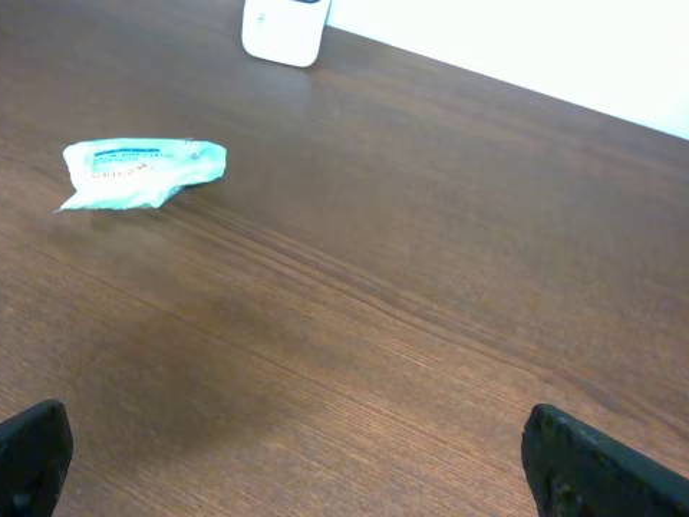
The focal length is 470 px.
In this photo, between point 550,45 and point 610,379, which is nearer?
point 610,379

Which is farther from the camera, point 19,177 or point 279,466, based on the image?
point 19,177

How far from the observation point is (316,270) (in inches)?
14.00

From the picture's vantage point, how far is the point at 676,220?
1.613ft

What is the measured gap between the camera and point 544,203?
0.469 m

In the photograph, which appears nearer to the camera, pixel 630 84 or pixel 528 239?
pixel 528 239

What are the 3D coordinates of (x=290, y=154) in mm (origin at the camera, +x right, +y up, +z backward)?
(-52, 99, -441)

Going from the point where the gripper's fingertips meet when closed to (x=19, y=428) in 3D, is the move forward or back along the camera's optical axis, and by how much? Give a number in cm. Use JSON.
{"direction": "back", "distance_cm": 2.2}

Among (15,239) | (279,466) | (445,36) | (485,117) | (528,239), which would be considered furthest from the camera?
(445,36)

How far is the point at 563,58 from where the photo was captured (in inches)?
23.25

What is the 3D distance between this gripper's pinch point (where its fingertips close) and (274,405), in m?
0.197

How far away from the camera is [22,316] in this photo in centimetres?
28.0

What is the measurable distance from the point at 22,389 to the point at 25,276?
0.282 feet

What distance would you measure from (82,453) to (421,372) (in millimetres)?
211

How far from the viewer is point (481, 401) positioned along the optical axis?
1.029ft

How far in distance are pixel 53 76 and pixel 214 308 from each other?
0.333 metres

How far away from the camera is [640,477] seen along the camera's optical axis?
7.0 centimetres

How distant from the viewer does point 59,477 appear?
0.282 ft

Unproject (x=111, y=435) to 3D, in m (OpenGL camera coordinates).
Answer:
(-0.131, -0.100, -0.248)

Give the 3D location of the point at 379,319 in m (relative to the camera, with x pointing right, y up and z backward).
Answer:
(0.024, -0.044, -0.339)

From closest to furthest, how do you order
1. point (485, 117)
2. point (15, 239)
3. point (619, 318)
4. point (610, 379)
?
point (15, 239)
point (610, 379)
point (619, 318)
point (485, 117)

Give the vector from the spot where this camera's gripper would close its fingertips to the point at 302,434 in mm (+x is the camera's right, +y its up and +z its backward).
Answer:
(-15, -69, -179)

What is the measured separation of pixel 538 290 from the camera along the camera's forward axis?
1.281 feet

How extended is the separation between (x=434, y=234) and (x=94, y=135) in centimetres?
31.8

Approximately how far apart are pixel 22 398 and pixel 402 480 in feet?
0.735

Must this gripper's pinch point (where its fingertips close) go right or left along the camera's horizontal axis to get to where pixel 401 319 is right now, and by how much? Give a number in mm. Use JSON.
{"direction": "right", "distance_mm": 50}

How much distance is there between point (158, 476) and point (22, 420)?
194 millimetres
